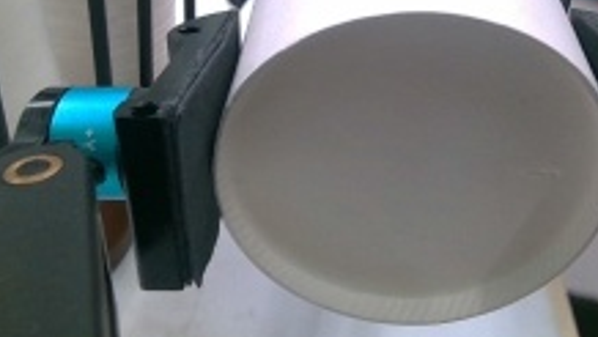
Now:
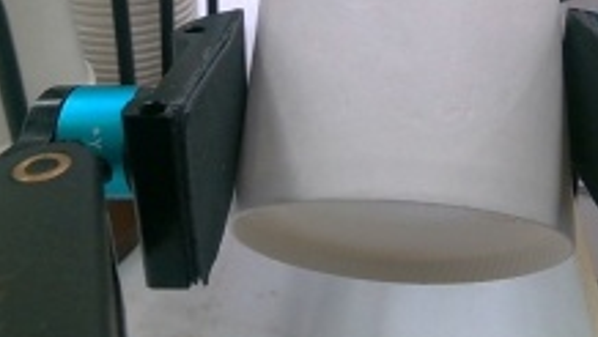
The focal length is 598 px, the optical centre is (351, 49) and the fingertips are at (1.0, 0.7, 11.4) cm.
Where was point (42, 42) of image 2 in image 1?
[22, 71]
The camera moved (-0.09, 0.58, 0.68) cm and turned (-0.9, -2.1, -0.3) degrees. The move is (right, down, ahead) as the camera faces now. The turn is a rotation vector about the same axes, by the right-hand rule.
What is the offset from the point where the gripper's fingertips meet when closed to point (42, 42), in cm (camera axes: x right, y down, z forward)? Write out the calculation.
Same point in image 1: (22, 71)
Lens distortion: small
Corrected for the turn = (22, 71) rotated by (0.9, 2.1, 0.3) degrees = (50, 60)
Shift in y = 60 − 42 = 18 px
Pixels from centre = 60 − 49 = 11 px
Depth = (focal length × move down − pixels from centre × move ahead) / shift = (598 × 0.58 − 11 × 0.68) / 18 = (346.84 − 7.48) / 18 = 339.36 / 18 = 18.9 cm
Right of the camera = (x − centre x) × depth / focal length = (42 − 351) × 18.9 / 598 = -9.8 cm
Down from the camera = (y − centre y) × depth / focal length = (42 − 49) × 18.9 / 598 = -0.2 cm
Offset = (right, down, depth) − fingertips = (-9.8, -0.2, 18.9) − (1.0, 0.7, 11.4) = (-10.8, -0.9, 7.5) cm
Between the fingers? no
